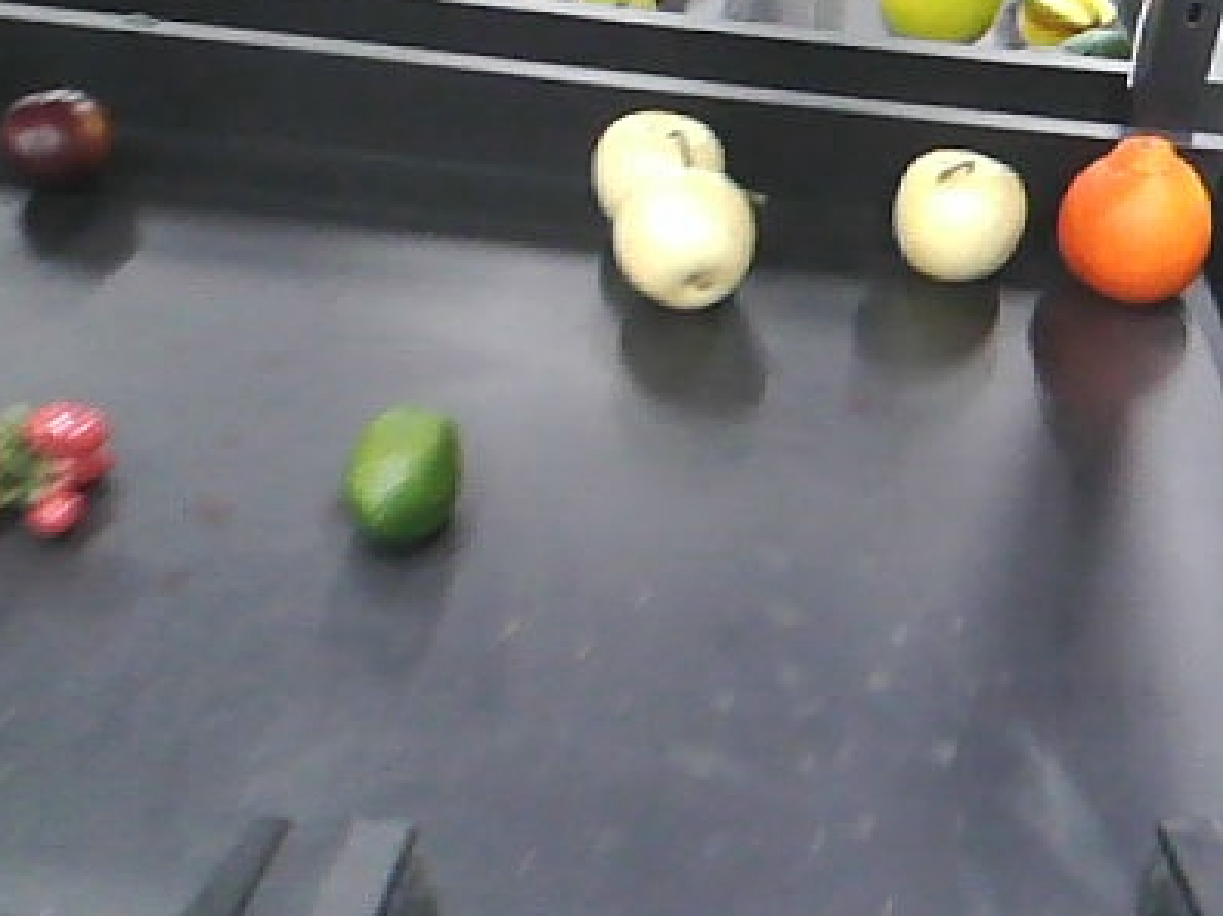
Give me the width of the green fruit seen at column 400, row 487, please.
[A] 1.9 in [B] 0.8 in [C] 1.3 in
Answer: A
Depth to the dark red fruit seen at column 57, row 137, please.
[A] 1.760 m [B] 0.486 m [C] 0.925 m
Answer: C
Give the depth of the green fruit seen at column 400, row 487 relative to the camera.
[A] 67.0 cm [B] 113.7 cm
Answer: A
